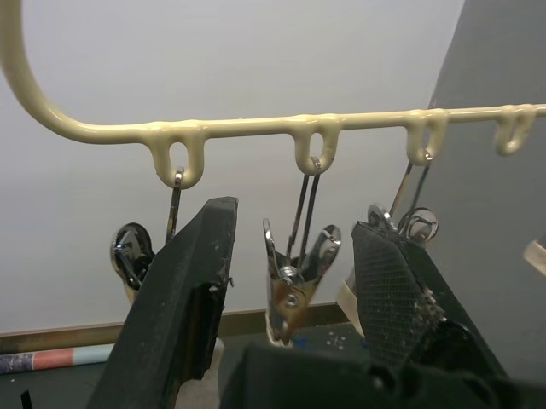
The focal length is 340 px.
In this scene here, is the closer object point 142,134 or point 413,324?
point 413,324

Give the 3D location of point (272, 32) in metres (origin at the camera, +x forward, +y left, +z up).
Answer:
(0.537, 0.000, 0.280)

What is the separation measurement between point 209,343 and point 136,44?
54.0 centimetres

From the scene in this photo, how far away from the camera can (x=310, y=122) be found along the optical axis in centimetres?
14.8

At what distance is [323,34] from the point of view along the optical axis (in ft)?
1.840

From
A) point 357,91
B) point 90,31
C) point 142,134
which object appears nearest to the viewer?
point 142,134

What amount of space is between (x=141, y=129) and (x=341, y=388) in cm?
11.1

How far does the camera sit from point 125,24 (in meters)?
0.476

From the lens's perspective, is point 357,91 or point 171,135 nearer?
point 171,135

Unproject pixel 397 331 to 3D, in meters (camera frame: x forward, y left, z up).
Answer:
(0.073, -0.027, -0.028)

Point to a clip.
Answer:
(294, 276)

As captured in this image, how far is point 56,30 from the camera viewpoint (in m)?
0.459

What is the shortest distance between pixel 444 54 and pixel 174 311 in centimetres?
75.8

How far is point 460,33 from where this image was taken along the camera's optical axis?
2.117 feet

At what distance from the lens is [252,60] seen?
21.82 inches

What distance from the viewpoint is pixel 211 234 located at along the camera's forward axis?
0.258ft

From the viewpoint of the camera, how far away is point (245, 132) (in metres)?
0.141

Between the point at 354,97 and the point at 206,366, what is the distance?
655 mm
